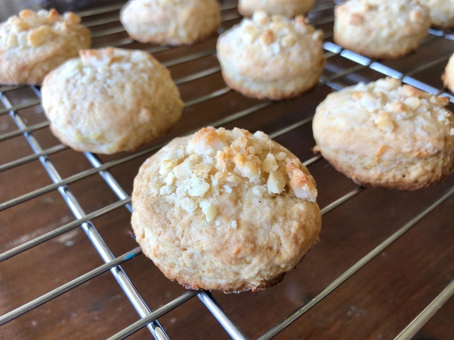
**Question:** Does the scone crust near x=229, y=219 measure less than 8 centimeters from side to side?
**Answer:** yes

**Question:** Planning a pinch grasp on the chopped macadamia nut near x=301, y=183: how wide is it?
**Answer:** 0.6 centimeters

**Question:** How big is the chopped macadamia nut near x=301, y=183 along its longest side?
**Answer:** 1.3 centimeters

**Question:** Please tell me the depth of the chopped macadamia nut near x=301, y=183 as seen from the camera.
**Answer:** 16.8 centimeters

